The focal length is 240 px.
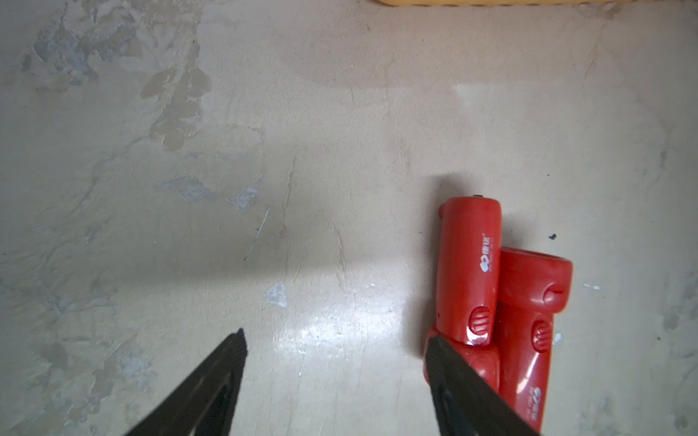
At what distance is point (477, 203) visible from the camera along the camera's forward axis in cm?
15.7

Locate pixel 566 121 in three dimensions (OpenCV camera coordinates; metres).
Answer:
(0.183, -0.067, 0.195)

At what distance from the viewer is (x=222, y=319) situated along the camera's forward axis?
6.80 inches

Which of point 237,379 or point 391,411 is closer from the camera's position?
point 237,379

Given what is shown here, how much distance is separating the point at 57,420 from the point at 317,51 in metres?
0.299

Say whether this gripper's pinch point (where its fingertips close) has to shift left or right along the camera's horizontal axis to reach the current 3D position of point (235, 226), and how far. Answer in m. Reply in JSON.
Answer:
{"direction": "left", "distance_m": 0.074}

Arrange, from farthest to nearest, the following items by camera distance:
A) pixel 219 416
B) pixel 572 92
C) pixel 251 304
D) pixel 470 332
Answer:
pixel 572 92, pixel 251 304, pixel 470 332, pixel 219 416

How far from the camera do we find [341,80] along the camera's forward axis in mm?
181

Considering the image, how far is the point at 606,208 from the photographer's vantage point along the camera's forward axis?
19.7cm

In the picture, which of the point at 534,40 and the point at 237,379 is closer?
the point at 237,379

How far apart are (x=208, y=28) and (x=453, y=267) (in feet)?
0.757

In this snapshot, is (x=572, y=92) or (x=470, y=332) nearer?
(x=470, y=332)

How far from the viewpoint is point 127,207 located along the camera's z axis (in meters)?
0.169

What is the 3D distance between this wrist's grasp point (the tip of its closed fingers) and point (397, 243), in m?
0.102

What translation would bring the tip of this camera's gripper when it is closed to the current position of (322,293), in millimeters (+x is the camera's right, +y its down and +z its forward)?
(-12, 5, 83)

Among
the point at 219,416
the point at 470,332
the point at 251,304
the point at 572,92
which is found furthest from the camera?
the point at 572,92

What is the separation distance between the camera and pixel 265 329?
0.175 meters

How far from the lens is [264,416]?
174 millimetres

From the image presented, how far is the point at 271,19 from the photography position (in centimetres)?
17.8

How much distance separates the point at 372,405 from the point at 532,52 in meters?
0.284

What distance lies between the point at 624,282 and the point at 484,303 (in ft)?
0.483

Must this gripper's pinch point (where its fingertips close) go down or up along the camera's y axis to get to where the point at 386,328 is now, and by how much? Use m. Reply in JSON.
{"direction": "down", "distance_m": 0.031}

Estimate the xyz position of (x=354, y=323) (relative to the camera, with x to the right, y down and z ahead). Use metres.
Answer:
(0.012, 0.077, 0.180)

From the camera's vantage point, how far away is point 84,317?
0.543 feet

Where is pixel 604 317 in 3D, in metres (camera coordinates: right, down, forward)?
(0.214, 0.080, 0.196)

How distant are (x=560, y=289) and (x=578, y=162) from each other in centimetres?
10.8

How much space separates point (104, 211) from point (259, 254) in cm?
10.8
